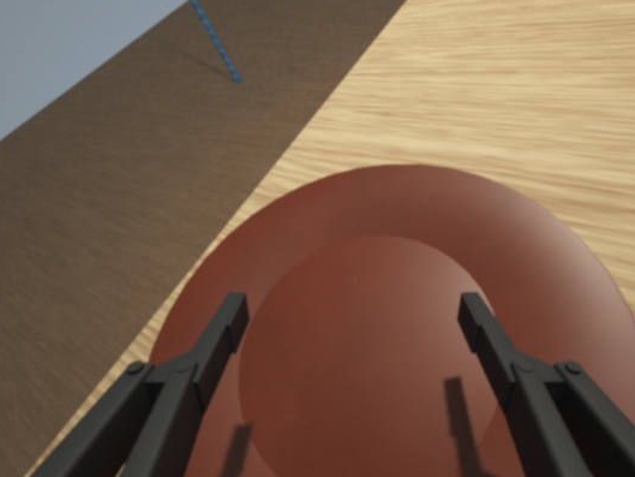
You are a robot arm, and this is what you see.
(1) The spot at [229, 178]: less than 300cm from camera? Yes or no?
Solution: Yes.
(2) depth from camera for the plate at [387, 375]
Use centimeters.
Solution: 17.8cm.
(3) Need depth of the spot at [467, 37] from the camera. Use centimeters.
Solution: 34.9cm.
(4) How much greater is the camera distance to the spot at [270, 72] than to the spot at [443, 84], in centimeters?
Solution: 224.1cm.
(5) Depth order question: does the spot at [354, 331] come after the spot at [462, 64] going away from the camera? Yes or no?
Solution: No.
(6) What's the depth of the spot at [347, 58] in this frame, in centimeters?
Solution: 230.5cm.
